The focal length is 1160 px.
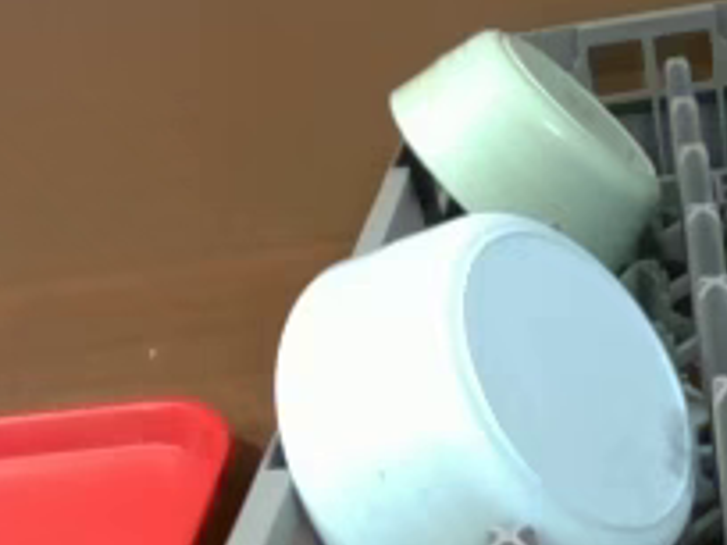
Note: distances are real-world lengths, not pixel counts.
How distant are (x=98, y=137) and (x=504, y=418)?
0.44 meters

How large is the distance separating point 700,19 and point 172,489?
1.082ft

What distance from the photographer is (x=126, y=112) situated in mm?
639

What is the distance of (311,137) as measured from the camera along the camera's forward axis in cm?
63.0

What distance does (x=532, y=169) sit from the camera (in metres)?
0.42

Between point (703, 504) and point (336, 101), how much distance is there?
12.99 inches

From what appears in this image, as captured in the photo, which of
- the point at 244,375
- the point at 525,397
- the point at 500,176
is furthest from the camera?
the point at 244,375

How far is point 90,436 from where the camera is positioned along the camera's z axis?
50.3 cm

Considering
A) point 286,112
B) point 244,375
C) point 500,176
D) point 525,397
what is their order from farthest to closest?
point 286,112 → point 244,375 → point 500,176 → point 525,397

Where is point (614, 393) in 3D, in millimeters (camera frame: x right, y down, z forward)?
(65, 31, 294)

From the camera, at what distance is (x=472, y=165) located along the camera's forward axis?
42.5 centimetres

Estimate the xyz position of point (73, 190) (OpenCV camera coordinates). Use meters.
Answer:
(-0.164, -0.047, 0.666)

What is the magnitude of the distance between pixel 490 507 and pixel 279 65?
40.0 centimetres

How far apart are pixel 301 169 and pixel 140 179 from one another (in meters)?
0.09

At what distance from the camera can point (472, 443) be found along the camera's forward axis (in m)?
0.26

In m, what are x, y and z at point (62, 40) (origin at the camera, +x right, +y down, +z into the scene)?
(-0.160, -0.124, 0.625)

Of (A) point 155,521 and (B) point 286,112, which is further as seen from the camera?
(B) point 286,112

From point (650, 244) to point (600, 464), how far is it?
0.685 ft

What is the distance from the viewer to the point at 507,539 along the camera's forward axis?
249mm

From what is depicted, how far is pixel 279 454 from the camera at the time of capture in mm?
291

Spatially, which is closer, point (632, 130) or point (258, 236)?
point (632, 130)

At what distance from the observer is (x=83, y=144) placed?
2.139 feet

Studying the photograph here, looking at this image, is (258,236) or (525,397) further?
(258,236)
